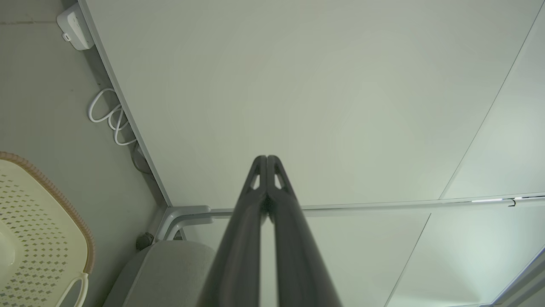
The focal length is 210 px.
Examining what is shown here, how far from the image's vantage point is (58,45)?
1.608 feet

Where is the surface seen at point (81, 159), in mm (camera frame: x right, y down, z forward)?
(-518, 36, 552)

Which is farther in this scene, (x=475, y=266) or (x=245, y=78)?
(x=475, y=266)

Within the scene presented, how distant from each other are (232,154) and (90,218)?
0.446 meters

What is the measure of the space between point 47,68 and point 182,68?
0.308 meters

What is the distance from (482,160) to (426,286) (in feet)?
2.934

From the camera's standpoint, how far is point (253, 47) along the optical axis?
543mm

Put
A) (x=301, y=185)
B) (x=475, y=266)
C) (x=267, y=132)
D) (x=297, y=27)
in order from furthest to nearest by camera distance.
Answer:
(x=475, y=266), (x=301, y=185), (x=267, y=132), (x=297, y=27)

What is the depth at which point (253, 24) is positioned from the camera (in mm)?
514

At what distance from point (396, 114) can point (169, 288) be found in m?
0.828

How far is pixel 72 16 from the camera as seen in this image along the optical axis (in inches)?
19.50

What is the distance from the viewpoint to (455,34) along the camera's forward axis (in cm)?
51.9

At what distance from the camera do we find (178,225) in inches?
36.32

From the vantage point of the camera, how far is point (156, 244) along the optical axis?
0.677 meters

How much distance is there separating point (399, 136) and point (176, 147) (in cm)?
75.3

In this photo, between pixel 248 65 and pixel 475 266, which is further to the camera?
pixel 475 266

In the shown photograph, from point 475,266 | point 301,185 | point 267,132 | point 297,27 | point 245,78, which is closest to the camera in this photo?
point 297,27

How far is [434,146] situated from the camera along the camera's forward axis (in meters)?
0.713

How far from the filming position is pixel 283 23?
1.682 feet

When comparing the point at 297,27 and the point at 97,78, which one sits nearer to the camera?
the point at 297,27

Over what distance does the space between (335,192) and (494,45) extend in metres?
0.660

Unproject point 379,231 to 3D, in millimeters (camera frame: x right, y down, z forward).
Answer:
(482, 381, 923)

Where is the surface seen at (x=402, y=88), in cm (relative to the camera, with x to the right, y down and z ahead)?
(38.1, -17.0, 60.0)
